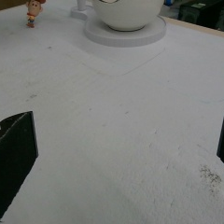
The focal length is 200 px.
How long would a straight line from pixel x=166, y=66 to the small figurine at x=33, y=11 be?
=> 328 mm
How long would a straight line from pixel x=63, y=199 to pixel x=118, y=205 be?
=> 45 mm
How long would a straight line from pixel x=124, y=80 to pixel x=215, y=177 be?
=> 165 mm
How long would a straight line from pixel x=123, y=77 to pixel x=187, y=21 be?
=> 1441 mm
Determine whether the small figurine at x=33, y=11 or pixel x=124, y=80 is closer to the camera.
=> Pixel x=124, y=80
